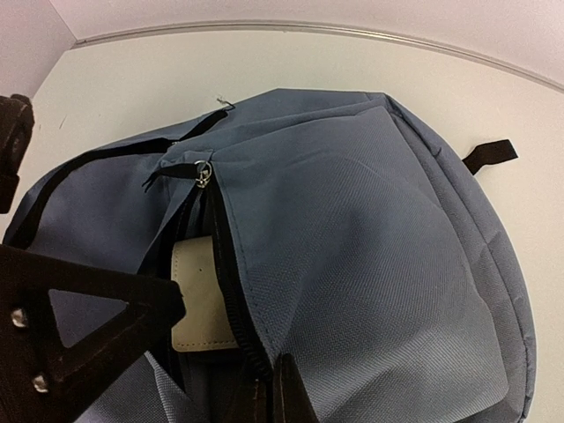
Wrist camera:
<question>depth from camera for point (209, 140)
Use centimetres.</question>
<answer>22.9cm</answer>
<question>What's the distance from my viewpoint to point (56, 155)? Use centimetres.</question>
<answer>36.1cm</answer>
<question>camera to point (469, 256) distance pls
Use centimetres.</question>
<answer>18.1cm</answer>
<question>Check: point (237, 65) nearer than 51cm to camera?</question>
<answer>yes</answer>
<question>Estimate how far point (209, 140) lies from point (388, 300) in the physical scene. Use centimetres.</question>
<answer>17.4cm</answer>
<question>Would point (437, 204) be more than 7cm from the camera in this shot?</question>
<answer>yes</answer>
